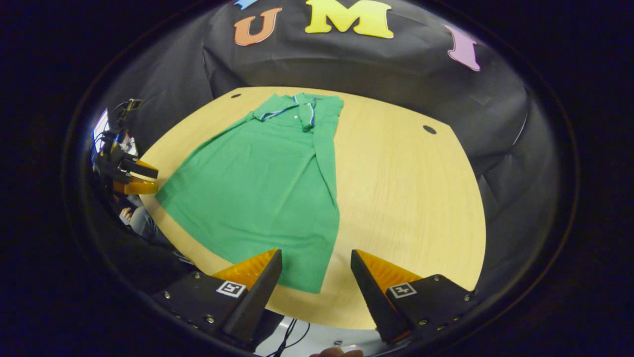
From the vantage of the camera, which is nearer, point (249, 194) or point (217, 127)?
point (249, 194)

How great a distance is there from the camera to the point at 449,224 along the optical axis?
0.711ft

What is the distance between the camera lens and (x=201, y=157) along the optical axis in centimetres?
31.1

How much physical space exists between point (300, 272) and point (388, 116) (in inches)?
21.18

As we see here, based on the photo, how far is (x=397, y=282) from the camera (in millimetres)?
76

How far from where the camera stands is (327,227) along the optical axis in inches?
8.84

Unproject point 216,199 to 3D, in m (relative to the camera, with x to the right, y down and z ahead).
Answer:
(-0.188, 0.034, 0.247)

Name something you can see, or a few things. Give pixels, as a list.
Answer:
- person (138, 220)

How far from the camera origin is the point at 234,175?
281 millimetres

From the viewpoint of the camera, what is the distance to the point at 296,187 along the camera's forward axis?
0.882 feet

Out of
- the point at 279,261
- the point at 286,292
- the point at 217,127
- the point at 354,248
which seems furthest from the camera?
the point at 217,127

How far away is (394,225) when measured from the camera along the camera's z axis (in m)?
0.225

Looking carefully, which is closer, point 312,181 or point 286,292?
point 286,292

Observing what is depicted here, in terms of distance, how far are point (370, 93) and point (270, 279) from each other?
2.353 feet

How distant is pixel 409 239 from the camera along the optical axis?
0.681ft

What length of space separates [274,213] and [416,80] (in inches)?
27.00

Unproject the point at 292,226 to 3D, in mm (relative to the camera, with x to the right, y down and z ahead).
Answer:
(-37, 73, 225)

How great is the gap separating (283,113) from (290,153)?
0.673ft
